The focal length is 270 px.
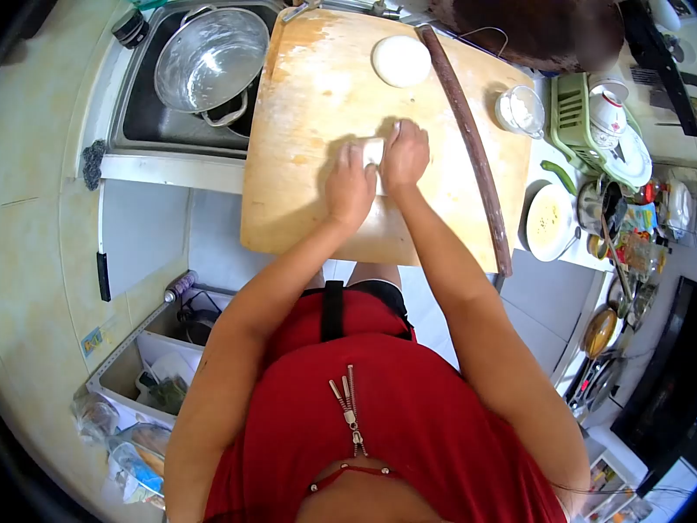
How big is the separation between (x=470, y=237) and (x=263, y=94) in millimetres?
520

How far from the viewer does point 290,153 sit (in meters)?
0.451

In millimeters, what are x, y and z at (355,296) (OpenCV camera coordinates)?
(12, 59, 458)

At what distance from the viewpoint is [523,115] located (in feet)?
1.418

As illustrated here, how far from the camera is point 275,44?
37.3 centimetres

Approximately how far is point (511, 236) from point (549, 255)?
0.612 feet

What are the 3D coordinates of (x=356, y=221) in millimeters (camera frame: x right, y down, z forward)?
(12, -61, 412)

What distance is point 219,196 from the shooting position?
45.51 inches

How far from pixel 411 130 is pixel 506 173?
0.917 feet

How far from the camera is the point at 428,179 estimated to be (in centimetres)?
49.7

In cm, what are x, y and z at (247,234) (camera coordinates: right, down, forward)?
(-19.7, -5.0, 49.2)

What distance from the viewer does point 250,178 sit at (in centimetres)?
45.7

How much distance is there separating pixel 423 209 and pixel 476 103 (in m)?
0.302

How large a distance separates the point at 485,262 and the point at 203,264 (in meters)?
1.273

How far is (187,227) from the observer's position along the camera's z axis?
1.143m

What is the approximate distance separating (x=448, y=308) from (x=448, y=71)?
0.440 m

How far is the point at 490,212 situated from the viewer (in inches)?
19.99

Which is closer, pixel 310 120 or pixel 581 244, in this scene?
pixel 310 120

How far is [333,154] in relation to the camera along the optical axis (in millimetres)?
462

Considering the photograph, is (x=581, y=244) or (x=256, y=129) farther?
(x=581, y=244)
